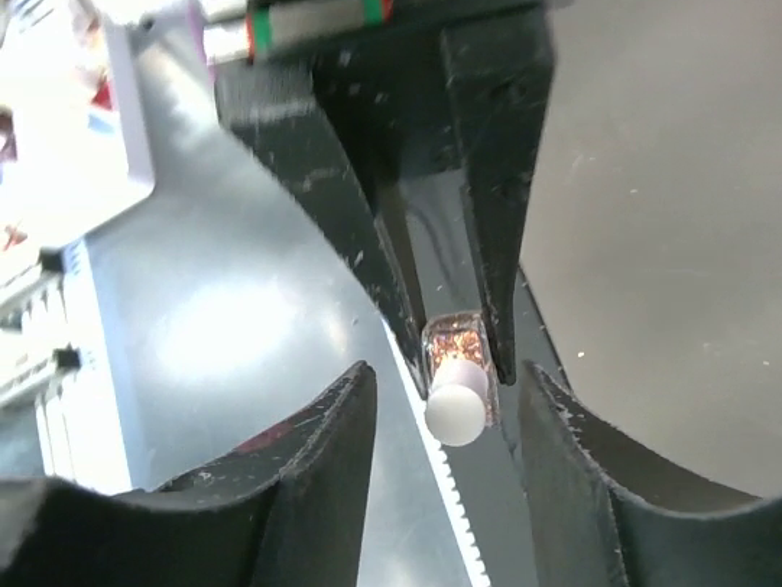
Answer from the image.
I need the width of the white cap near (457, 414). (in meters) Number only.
0.014
